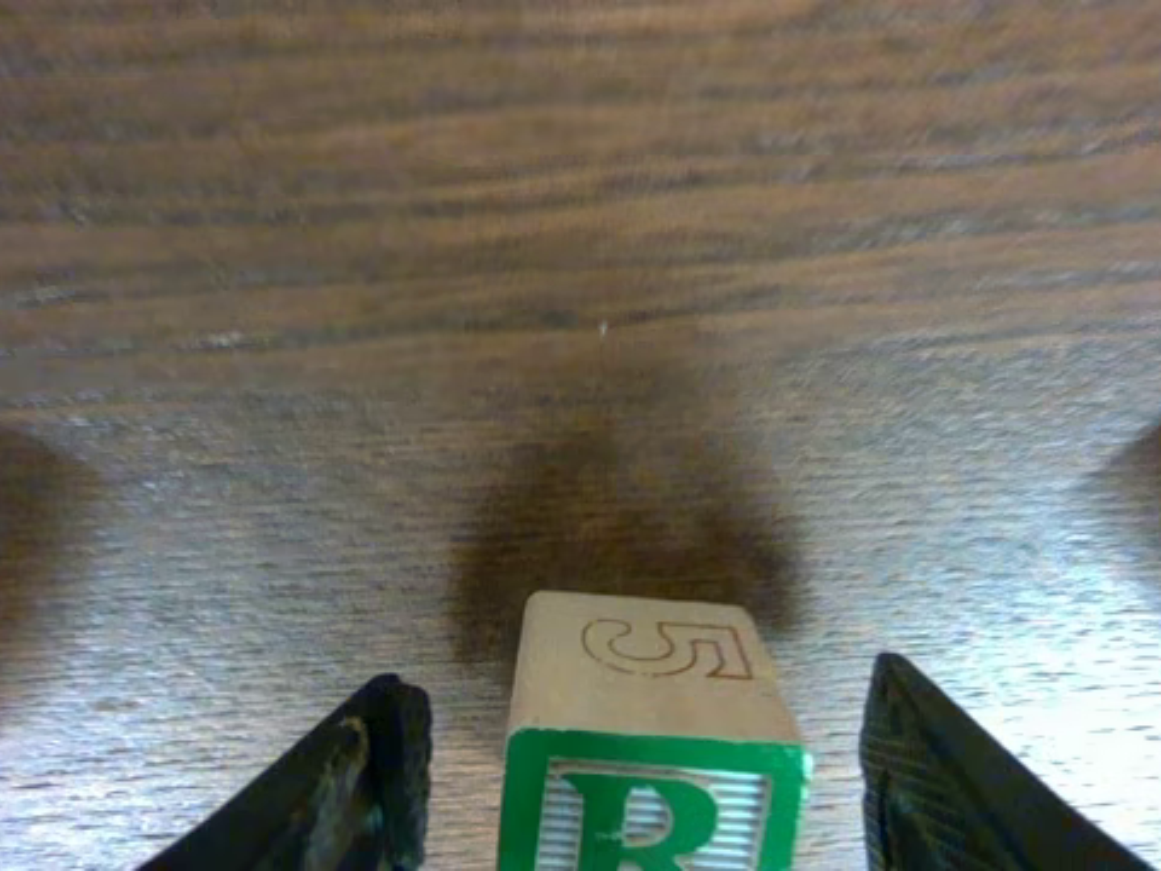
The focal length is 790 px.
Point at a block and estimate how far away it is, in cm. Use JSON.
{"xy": [656, 777], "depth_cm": 7.9}
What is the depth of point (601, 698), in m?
0.083
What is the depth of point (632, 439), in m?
0.104
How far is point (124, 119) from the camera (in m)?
0.093
